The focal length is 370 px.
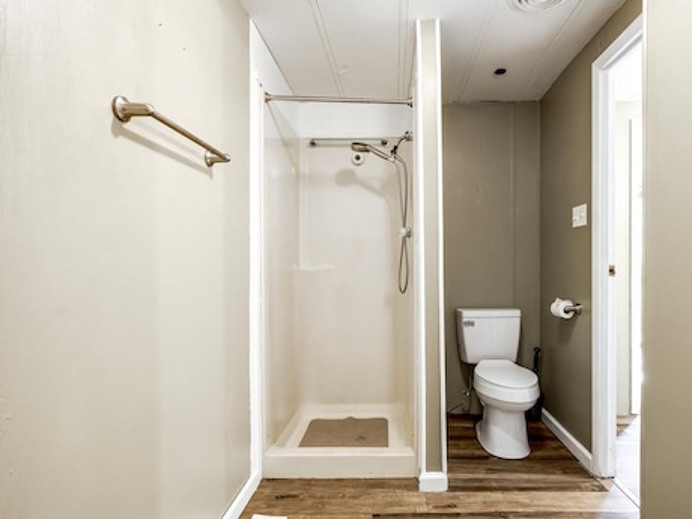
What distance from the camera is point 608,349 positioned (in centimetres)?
170

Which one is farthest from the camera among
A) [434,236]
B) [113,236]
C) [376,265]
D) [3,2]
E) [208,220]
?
[376,265]

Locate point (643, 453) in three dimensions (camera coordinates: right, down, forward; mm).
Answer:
(926, 603, 1051)

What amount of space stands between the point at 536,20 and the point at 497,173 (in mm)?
1020

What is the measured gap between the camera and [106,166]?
921 millimetres

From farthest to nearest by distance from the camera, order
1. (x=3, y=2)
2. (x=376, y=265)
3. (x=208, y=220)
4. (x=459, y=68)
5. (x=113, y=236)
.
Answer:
(x=376, y=265) > (x=459, y=68) > (x=208, y=220) > (x=113, y=236) > (x=3, y=2)

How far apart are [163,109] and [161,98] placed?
0.03 m

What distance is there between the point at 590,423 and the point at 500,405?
45 cm

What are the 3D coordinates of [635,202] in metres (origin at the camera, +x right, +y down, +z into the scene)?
(2.02, -0.40, 2.38)

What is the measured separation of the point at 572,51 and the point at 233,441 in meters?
2.55

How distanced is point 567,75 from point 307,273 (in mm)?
2069

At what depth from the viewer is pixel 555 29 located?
5.63 feet

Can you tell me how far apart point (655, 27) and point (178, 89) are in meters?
1.44

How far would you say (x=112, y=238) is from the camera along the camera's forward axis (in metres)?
0.93

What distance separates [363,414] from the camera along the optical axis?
2580mm

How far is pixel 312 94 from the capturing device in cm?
256

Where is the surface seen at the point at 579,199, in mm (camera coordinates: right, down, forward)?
(1292, -329, 1912)

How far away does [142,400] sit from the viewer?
103cm

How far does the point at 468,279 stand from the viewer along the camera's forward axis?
255 cm

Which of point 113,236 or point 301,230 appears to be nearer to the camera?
point 113,236

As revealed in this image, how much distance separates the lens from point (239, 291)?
169 centimetres

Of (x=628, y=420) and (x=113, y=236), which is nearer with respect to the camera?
(x=113, y=236)
